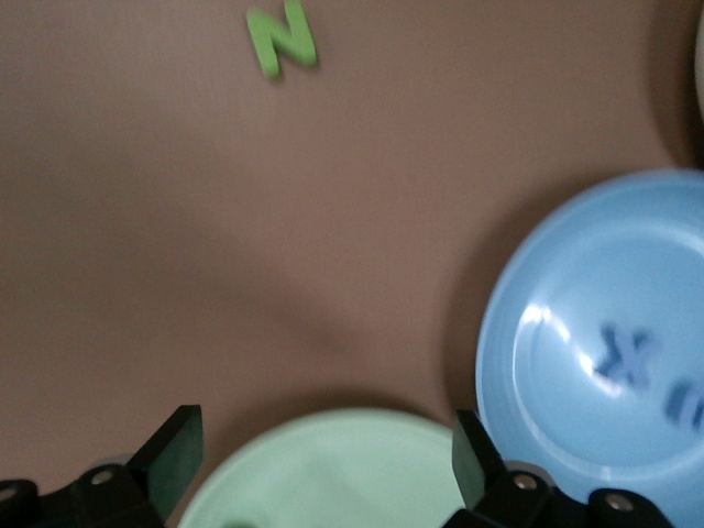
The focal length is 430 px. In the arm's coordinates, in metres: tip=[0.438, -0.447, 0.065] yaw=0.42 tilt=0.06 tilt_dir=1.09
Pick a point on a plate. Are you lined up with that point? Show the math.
Plate: at (590, 354)
Where the gripper would land: (330, 375)
Error right in the picture ≈ 0.145 m
Error up in the picture ≈ 0.008 m
Picture right, in the arm's axes = (cos(yaw), sin(yaw)) = (cos(0.42), sin(0.42)) = (0.913, 0.408)
Picture up, in the arm's axes = (-sin(yaw), cos(yaw)) = (-0.408, 0.913)
Move = error right * picture right + error up * picture up = 0.145 * (0.913, 0.408) + 0.008 * (-0.408, 0.913) = (0.129, 0.066) m
Target = tip + move = (0.438, -0.447) + (0.129, 0.066) = (0.567, -0.381) m
Distance to move = sqrt(0.129^2 + 0.066^2) = 0.145 m
Lined up (within 0.02 m)? 0.145 >= 0.02, so no
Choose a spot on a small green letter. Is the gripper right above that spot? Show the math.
Small green letter: at (270, 35)
Where the gripper would land: (330, 375)
Error right in the picture ≈ -0.027 m
Error up in the picture ≈ 0.181 m
Picture right, in the arm's axes = (cos(yaw), sin(yaw)) = (cos(0.42), sin(0.42)) = (0.913, 0.408)
Picture up, in the arm's axes = (-sin(yaw), cos(yaw)) = (-0.408, 0.913)
Move = error right * picture right + error up * picture up = -0.027 * (0.913, 0.408) + 0.181 * (-0.408, 0.913) = (-0.098, 0.154) m
Target = tip + move = (0.438, -0.447) + (-0.098, 0.154) = (0.340, -0.293) m
Distance to move = sqrt((-0.098)^2 + 0.154^2) = 0.183 m
Lined up (within 0.02 m)? 0.183 >= 0.02, so no
